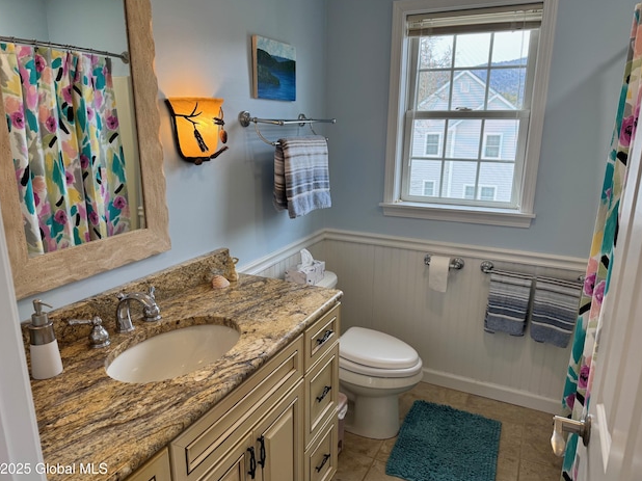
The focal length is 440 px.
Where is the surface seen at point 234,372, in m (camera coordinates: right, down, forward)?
(-0.23, 0.35, 1.17)

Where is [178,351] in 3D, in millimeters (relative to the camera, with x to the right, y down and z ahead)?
(-472, 368, 1460)

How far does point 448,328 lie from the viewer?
8.68 ft

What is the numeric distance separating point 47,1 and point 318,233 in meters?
1.87

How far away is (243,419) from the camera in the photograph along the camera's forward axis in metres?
1.22

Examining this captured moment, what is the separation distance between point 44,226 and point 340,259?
1.88 m

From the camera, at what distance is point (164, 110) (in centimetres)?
157

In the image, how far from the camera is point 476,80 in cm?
240

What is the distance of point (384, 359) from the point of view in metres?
2.14

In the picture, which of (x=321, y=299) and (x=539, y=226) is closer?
(x=321, y=299)

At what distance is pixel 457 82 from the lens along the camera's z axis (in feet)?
8.01

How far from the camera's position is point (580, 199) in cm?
220

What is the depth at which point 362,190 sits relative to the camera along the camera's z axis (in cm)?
272

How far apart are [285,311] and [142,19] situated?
1.08m

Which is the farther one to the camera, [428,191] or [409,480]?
[428,191]

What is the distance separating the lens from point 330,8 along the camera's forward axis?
2.56 meters

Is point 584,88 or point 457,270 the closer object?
point 584,88

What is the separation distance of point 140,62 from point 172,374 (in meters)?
1.02

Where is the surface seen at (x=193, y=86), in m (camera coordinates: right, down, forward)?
(-0.49, -0.59, 1.69)

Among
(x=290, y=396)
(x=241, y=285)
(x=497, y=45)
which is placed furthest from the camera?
(x=497, y=45)

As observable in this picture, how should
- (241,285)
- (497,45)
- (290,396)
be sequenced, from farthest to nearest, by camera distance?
1. (497,45)
2. (241,285)
3. (290,396)

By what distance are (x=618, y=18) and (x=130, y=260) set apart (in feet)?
7.55

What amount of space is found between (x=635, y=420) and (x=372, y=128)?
7.31 ft
